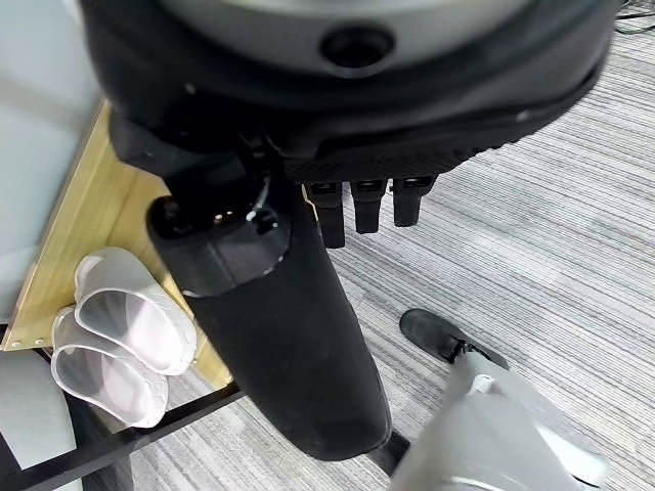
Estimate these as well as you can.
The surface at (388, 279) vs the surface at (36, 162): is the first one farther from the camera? yes
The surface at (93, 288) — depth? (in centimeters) 40.2 cm
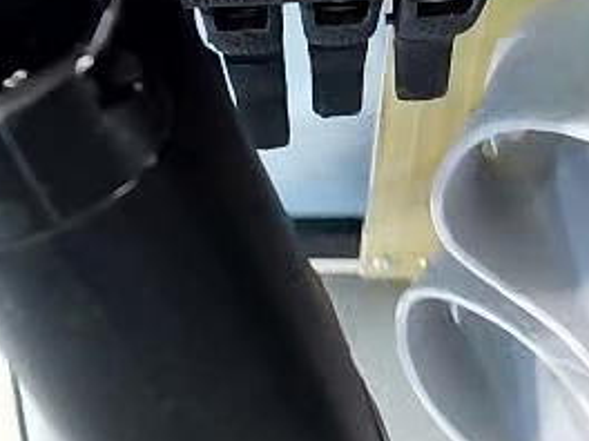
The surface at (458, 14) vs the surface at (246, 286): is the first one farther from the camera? yes
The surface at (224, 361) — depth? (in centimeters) 7.4 cm
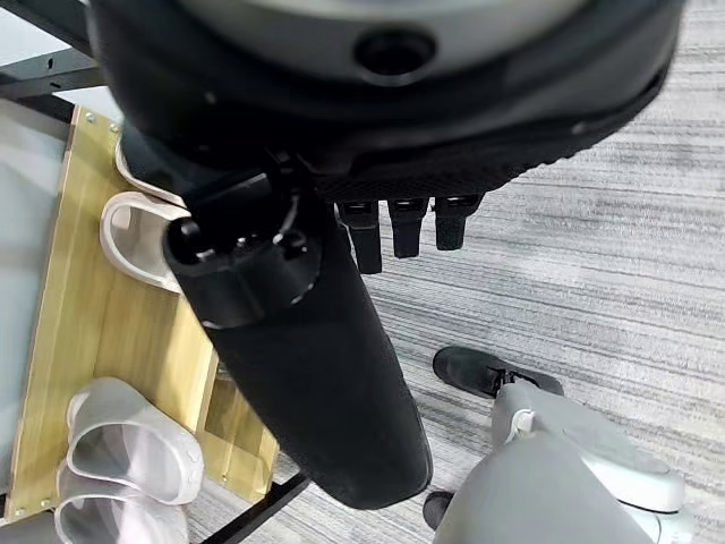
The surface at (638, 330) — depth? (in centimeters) 49.9 cm
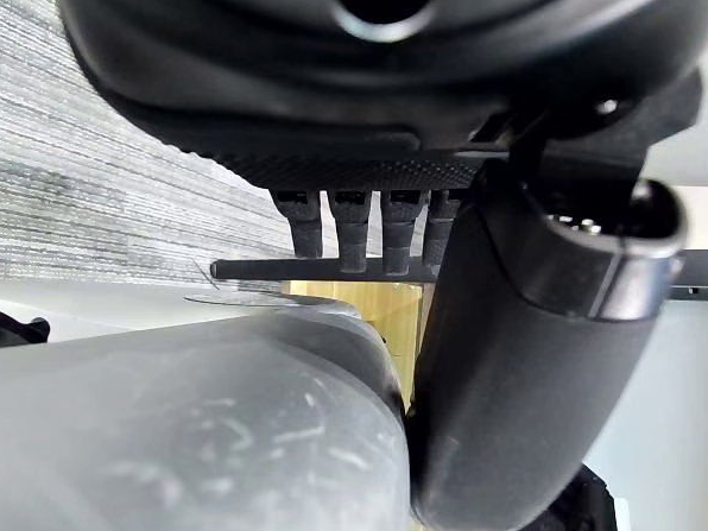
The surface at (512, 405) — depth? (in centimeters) 6.1 cm
